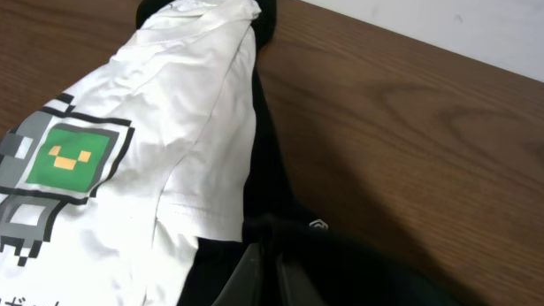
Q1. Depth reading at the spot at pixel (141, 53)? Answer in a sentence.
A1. It's about 28.5 cm away.

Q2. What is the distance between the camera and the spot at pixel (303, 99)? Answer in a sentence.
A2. The camera is 31.8 cm from the spot at pixel (303, 99).

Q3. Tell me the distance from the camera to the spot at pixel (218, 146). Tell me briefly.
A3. About 24.8 cm from the camera.

